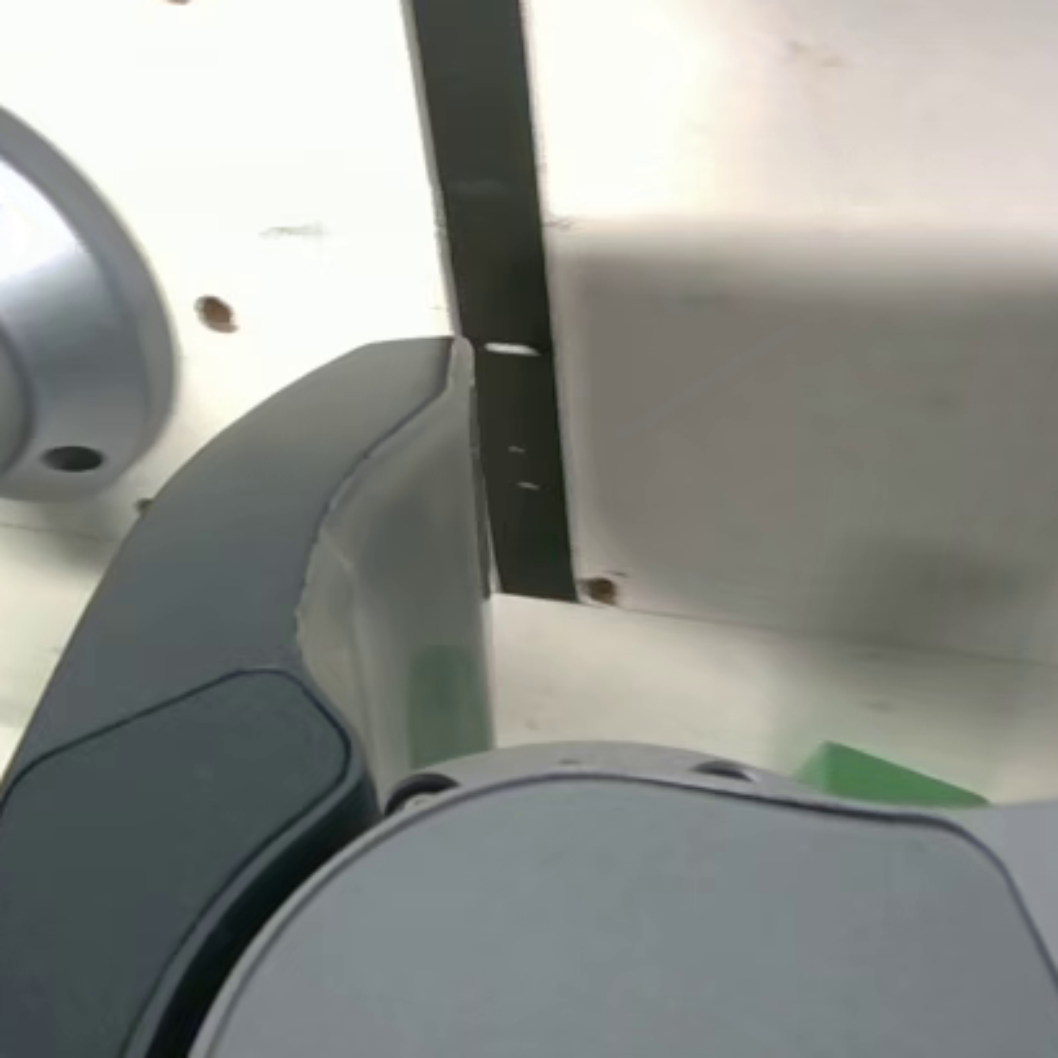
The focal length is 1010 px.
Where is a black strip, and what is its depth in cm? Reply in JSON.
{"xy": [491, 207], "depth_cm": 17.8}
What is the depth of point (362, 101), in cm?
17.2
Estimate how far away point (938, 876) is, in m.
0.054
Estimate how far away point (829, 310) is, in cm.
17.1
